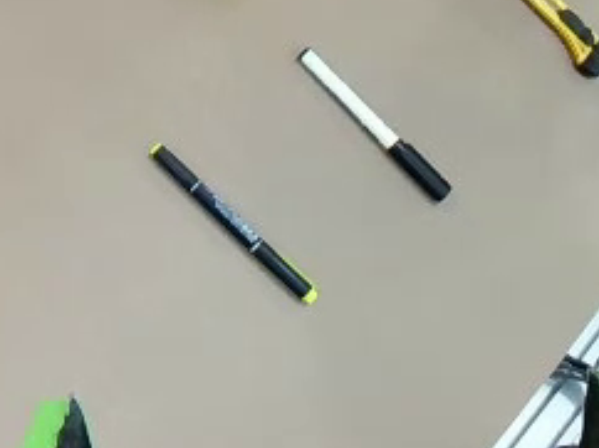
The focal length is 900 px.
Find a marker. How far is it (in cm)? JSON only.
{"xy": [399, 149], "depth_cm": 59.5}
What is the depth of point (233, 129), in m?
0.570
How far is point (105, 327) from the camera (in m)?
0.497
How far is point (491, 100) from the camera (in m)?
0.646
